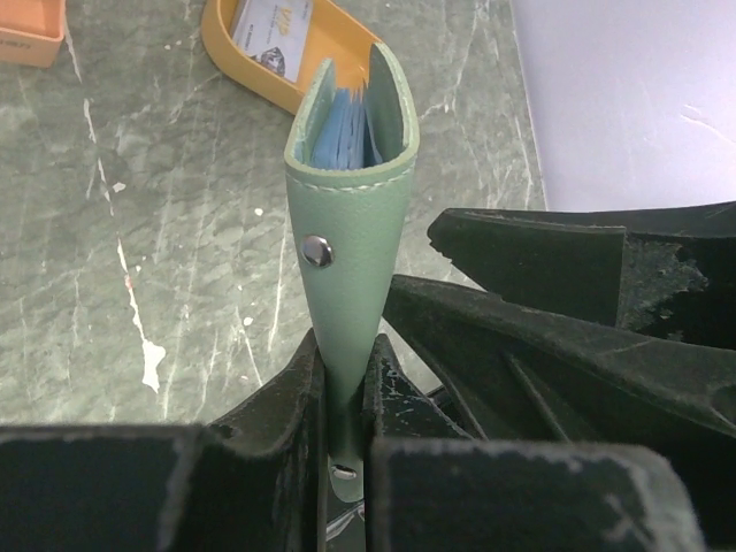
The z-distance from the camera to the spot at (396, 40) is 0.562 m.
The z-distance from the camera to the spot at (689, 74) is 0.627 m.
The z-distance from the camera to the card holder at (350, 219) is 0.084 m.
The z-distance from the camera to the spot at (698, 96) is 0.625 m.
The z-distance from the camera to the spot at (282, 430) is 0.076 m.
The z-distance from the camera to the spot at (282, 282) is 0.445 m.
